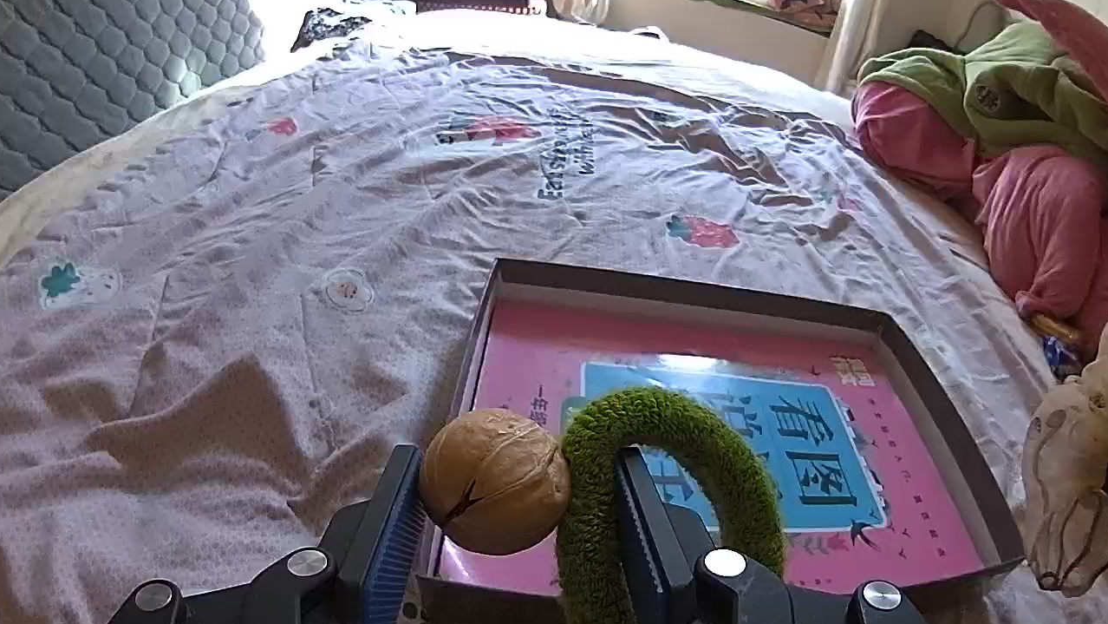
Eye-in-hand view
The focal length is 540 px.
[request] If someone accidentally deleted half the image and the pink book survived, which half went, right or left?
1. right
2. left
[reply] 2
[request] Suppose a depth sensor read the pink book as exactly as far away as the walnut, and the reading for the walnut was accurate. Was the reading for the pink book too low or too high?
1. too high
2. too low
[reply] 2
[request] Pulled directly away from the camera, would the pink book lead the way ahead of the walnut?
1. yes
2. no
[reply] 1
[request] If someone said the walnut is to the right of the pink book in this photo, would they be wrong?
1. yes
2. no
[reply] 1
